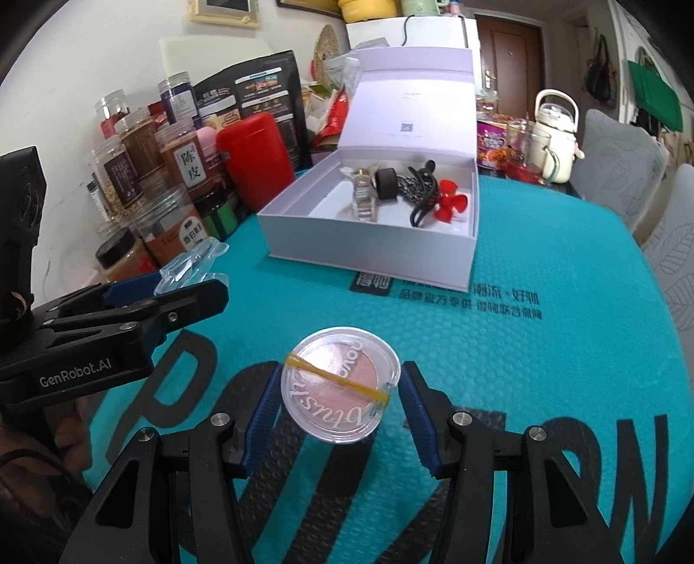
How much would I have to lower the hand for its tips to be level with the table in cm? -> 5.8
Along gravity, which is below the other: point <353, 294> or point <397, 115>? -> point <353, 294>
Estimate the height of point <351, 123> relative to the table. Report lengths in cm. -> 9.4
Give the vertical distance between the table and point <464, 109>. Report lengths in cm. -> 11.8
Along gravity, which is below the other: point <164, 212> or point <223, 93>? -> point <164, 212>
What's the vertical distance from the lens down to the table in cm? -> 17.6
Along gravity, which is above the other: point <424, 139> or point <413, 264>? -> point <424, 139>
